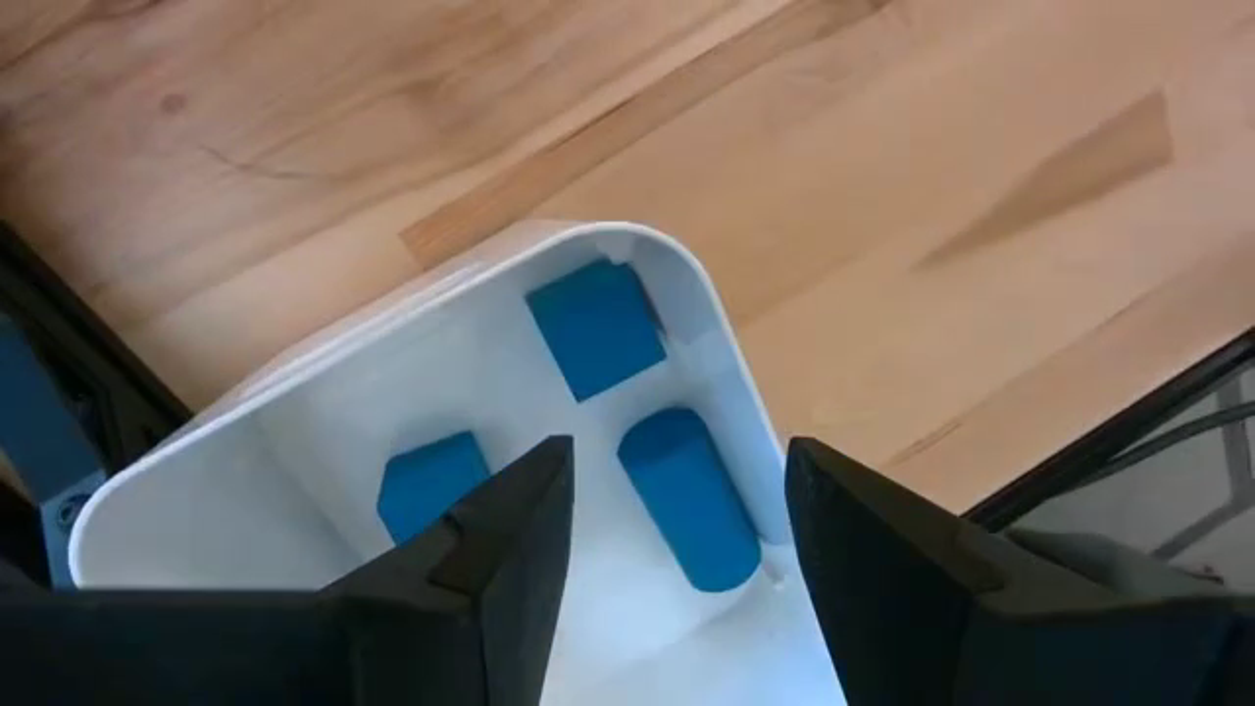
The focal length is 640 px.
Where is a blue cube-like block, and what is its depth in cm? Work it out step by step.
Pixel: (438, 471)
Endpoints: (377, 511), (482, 453)
Size in pixels = √((482 - 377)² + (511 - 453)²) = 120 px
Physical size ≈ 3.5 cm
Distance from the camera = focal length × physical size / size in pixels = 640 × 3.5 / 120 = 18.7 cm
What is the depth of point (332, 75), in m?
0.175
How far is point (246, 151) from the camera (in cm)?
17.7
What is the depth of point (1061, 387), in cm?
27.9
